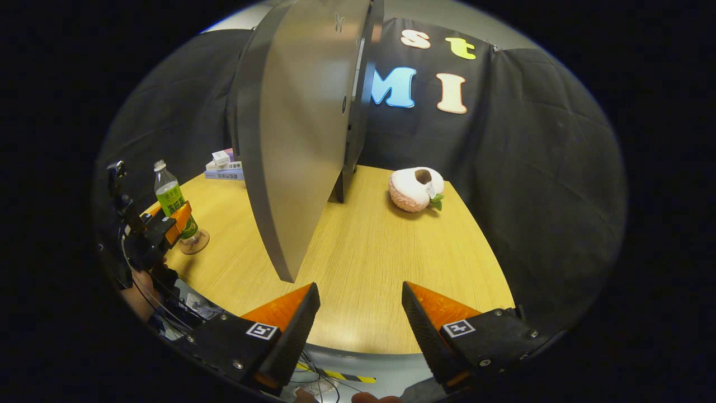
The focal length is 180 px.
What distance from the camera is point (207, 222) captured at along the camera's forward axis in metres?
0.35

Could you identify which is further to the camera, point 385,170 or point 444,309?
point 385,170

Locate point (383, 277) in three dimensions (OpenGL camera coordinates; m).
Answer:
(0.047, -0.154, -0.313)

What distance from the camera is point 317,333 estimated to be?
0.655 feet

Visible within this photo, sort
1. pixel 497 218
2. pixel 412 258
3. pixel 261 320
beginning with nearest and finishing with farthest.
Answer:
pixel 261 320
pixel 412 258
pixel 497 218

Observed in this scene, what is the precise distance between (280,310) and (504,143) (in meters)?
0.98

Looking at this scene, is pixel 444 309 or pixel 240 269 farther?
pixel 240 269

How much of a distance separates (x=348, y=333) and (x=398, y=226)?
1.030 ft

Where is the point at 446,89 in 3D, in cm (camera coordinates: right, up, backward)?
(45.3, 68.2, -65.5)

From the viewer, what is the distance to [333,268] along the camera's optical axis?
31.9cm

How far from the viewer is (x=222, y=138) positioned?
82.7 centimetres

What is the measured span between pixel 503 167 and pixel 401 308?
2.639 feet

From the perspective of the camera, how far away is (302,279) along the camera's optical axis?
28.8 centimetres

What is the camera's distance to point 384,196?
0.58 metres

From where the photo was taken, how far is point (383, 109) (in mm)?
743

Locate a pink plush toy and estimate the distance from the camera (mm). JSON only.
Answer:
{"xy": [415, 188], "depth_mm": 479}

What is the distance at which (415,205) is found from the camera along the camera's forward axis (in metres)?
0.48

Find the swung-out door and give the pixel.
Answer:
(296,140)

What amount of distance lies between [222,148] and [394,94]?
1.09 m
